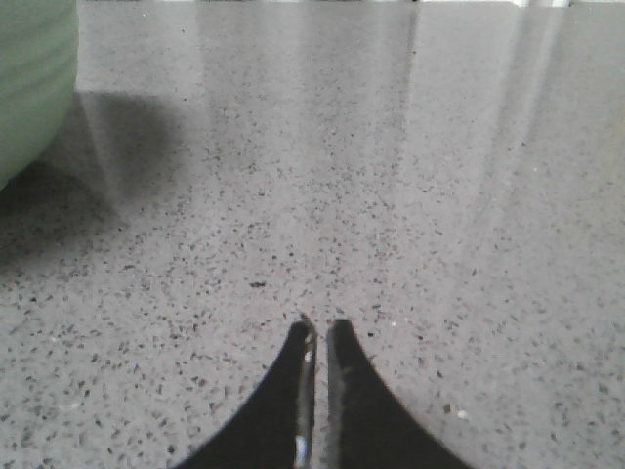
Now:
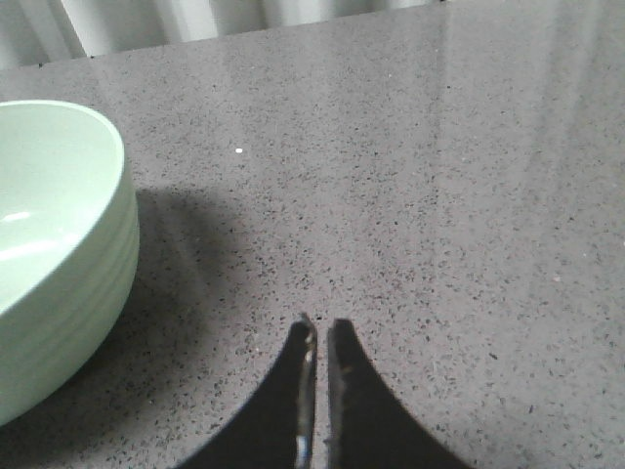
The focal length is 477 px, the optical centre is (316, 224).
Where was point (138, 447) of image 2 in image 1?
[34, 278]
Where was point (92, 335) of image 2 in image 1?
[1, 136]
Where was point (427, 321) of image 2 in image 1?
[373, 204]
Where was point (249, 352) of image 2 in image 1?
[180, 213]
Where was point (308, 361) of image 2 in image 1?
on the gripper
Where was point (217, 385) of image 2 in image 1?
[138, 236]
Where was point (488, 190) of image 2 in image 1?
[445, 119]
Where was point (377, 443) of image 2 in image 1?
on the gripper
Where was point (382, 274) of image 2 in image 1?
[332, 168]
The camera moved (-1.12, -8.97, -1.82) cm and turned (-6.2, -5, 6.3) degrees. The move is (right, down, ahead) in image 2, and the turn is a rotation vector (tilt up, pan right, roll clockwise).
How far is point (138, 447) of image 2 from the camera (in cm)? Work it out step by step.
In image 1: (34, 278)
Lens distortion: small
With the camera's turn undone = (34, 278) rotated by (6.2, 5, -6.3) degrees = (94, 252)
Shift in y = 252 - 447 = -195 px
Pixels from centre = 252 - 224 = 28 px
Depth = (focal length · move down - pixels from centre · move ahead) / shift = (477 · (-8.97) - 28 · (-1.82)) / (-195) = (-4278.69 - (-50.96)) / (-195) = -4227.73 / (-195) = 21.7 cm
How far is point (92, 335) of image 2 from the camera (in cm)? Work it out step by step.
In image 1: (1, 136)
Lens distortion: small
With the camera's turn undone = (1, 136) rotated by (6.2, 5, -6.3) degrees = (42, 120)
Shift in y = 120 - 335 = -215 px
Pixels from centre = 120 - 224 = -104 px
Depth = (focal length · move down - pixels from centre · move ahead) / shift = (477 · (-8.97) - (-104) · (-1.82)) / (-215) = (-4278.69 - 189.28) / (-215) = -4467.97 / (-215) = 20.8 cm
